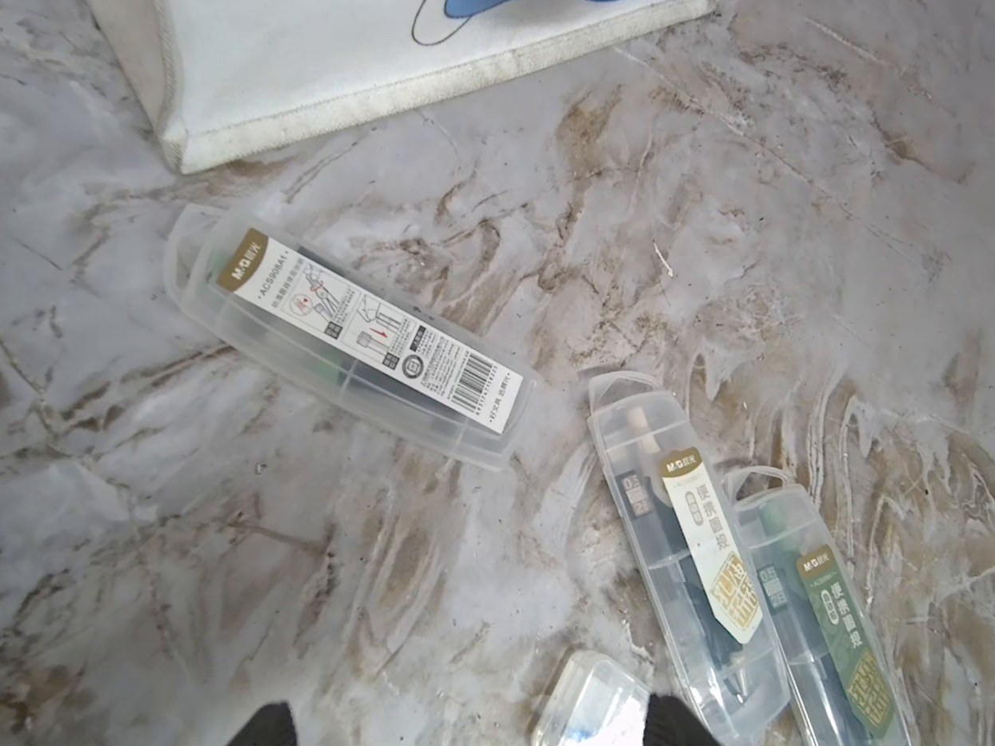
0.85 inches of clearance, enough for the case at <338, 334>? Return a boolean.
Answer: False
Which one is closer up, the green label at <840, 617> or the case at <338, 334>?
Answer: That would be the case.
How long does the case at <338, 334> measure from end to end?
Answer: Estimated 5.8 inches.
